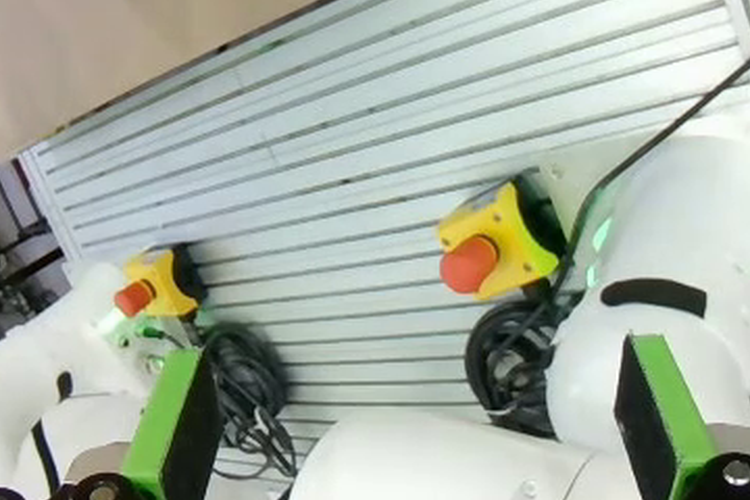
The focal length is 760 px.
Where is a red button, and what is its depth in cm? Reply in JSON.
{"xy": [473, 259], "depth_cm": 58.4}
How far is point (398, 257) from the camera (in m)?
0.746
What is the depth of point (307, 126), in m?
0.739
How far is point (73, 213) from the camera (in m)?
1.038
